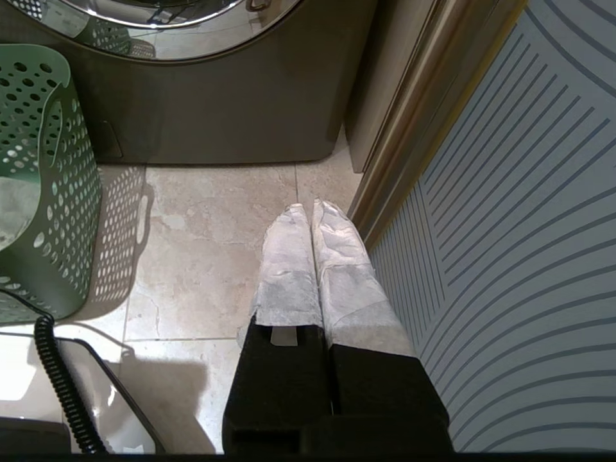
### Is the spot at (x=91, y=37) or the spot at (x=5, y=196) the nearer one?
the spot at (x=91, y=37)

### i need the depth for the spot at (x=250, y=41)
roughly 62.5 cm

### What depth does the camera see the spot at (x=501, y=172) at?
roughly 28.4 cm

